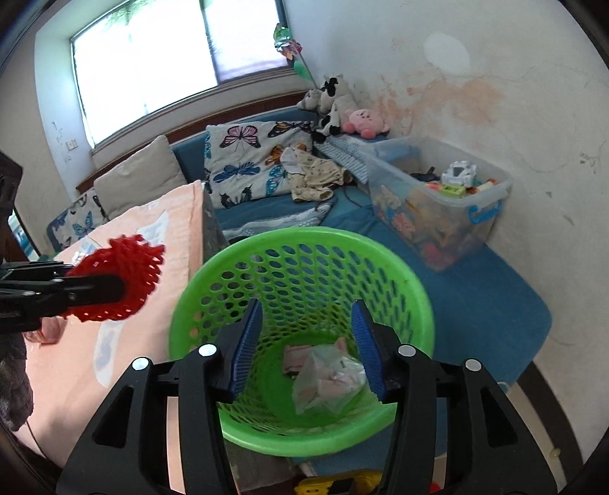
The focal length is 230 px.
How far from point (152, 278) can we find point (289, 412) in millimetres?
327

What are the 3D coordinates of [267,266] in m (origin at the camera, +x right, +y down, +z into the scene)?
(-0.054, 0.029, 0.320)

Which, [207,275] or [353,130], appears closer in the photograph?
[207,275]

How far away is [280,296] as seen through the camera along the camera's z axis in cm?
36.1

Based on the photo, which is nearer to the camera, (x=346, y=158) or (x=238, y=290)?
(x=238, y=290)

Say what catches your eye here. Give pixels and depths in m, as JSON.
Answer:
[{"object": "plastic bag", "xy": [327, 377], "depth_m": 0.321}, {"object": "green basket", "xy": [415, 301], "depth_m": 0.219}]

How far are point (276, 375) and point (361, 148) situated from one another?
0.687 m

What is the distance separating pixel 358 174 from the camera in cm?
91.3

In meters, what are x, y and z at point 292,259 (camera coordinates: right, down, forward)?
(-0.020, 0.020, 0.331)

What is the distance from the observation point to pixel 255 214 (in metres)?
1.002

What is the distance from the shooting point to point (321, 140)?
3.903ft

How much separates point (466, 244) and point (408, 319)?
1.554 ft

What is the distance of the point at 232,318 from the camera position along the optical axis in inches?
11.81

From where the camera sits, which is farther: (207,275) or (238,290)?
(238,290)

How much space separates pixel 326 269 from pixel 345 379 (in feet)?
0.586

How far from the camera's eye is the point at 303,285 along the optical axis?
35.3 centimetres

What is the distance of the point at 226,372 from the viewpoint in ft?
0.222

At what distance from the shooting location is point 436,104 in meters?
0.624
